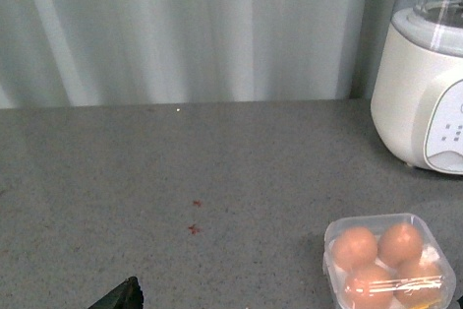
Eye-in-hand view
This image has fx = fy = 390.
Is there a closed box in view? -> yes
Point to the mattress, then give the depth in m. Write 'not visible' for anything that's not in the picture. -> not visible
